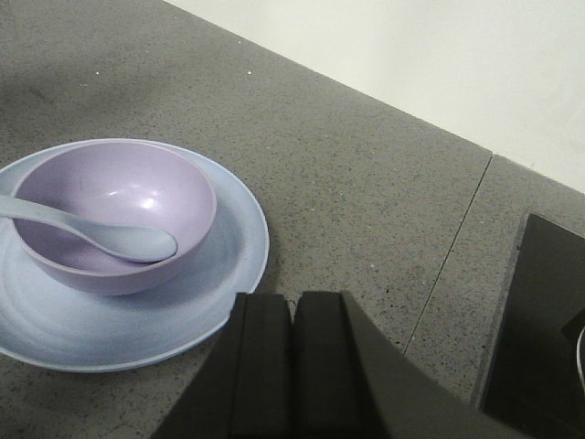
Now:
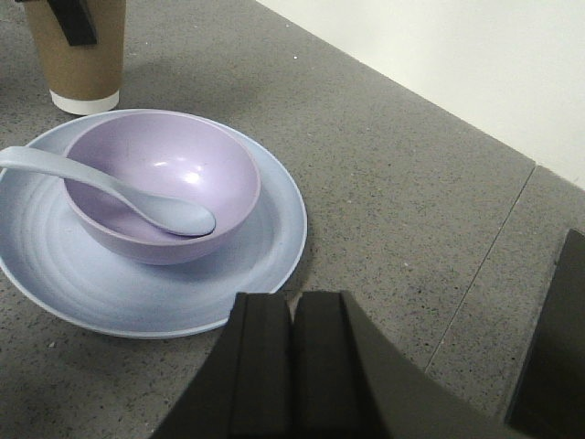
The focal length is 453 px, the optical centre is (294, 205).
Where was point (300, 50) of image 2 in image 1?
[254, 65]
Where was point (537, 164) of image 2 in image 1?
[494, 153]
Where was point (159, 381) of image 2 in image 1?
[129, 413]
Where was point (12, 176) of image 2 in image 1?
out of view
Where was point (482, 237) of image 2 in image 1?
[445, 230]
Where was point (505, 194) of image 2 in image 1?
[465, 186]
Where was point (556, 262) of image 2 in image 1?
[518, 248]
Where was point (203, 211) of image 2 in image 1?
[163, 235]
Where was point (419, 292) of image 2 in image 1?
[386, 291]
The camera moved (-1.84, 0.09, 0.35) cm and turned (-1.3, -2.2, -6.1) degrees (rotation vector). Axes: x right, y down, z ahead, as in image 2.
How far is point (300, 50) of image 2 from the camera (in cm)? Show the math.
Same point in image 1: (254, 65)
Lens distortion: small
With the camera's turn undone = (254, 65) rotated by (1.3, 2.2, 6.1) degrees = (287, 51)
Shift in x = 287 - 300 = -13 px
Pixels from centre = 287 - 294 = -7 px
Depth = (focal length · move right - pixels from centre · move ahead) / shift = (453 · (-1.84) - (-7) · 0.35) / (-13) = (-833.52 - (-2.45)) / (-13) = -831.07 / (-13) = 63.9 cm
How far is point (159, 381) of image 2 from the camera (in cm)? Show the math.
Same point in image 1: (129, 413)
Lens distortion: small
With the camera's turn undone = (129, 413) rotated by (1.3, 2.2, 6.1) degrees = (130, 381)
Shift in x = 130 - 159 = -29 px
Pixels from centre = 130 - 294 = -164 px
Depth = (focal length · move right - pixels from centre · move ahead) / shift = (453 · (-1.84) - (-164) · 0.35) / (-29) = (-833.52 - (-57.4)) / (-29) = -776.12 / (-29) = 26.8 cm
